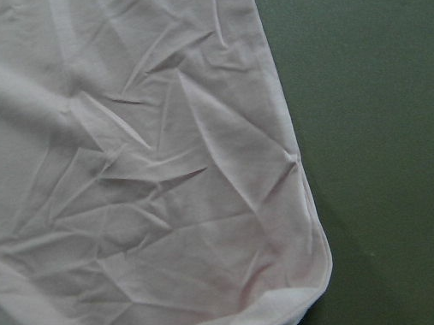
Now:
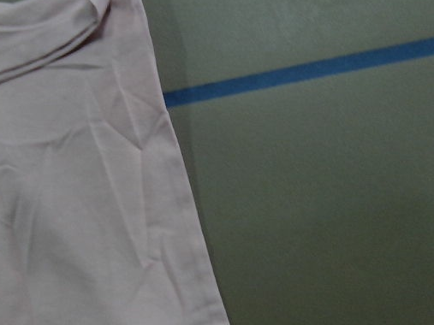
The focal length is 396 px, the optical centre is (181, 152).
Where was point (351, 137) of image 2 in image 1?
out of view
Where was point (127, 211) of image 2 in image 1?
out of view
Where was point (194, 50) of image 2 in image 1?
out of view
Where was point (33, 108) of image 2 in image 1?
out of view
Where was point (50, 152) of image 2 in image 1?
out of view
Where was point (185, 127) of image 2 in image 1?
out of view
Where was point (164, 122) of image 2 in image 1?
out of view
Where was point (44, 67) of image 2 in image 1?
out of view
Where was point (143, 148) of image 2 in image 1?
out of view
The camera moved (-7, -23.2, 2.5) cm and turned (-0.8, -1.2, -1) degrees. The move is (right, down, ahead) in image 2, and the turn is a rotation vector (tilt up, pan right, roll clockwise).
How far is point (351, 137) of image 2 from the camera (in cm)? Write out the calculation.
In image 1: out of view, so can't triangulate
Depth by eye ≈ 21.4 cm
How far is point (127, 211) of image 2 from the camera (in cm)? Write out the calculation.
In image 1: out of view, so can't triangulate
Depth by eye ≈ 22.7 cm
